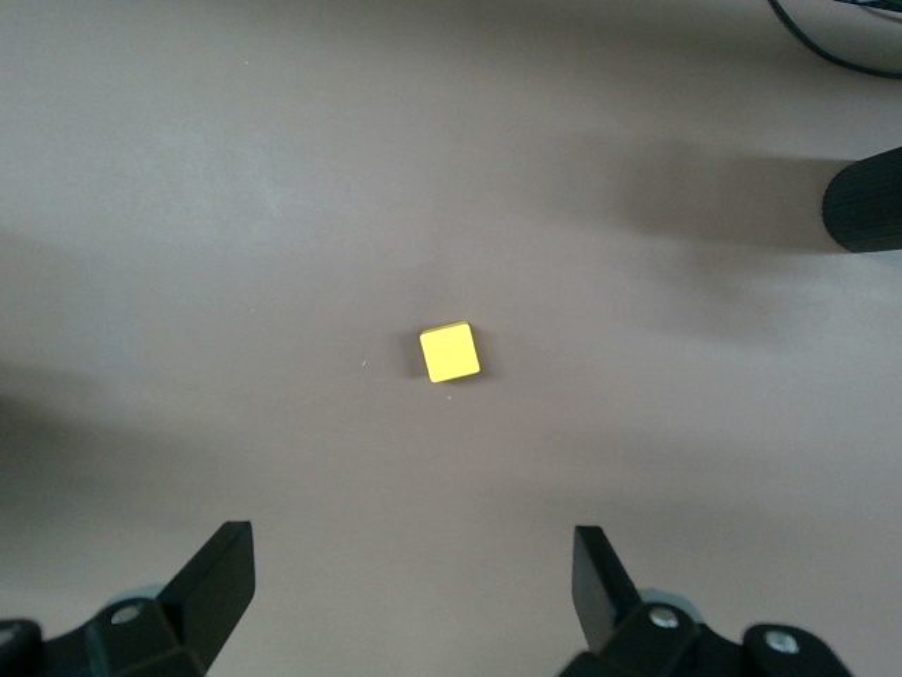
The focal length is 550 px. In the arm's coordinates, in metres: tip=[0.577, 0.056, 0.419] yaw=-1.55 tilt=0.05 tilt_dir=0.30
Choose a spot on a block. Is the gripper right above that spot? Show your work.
Block: pixel (451, 353)
Going straight down, the gripper lands at: (445, 376)
Gap right in the image ≈ 0.005 m
Gap up in the image ≈ 0.023 m
Image right, in the arm's axes = (cos(yaw), sin(yaw)) = (cos(-1.55), sin(-1.55)) = (0.021, -1.000)
Image up, in the arm's axes = (-sin(yaw), cos(yaw)) = (1.000, 0.021)
Move = gap right × image right + gap up × image up = 0.005 × (0.021, -1.000) + 0.023 × (1.000, 0.021) = (0.023, -0.005) m
Goal = tip + move = (0.577, 0.056) + (0.023, -0.005) = (0.600, 0.051) m
Length of the move = √(0.023² + (-0.005)²) = 0.024 m
Lined up (within 0.02 m)? 0.024 ≥ 0.02, so no
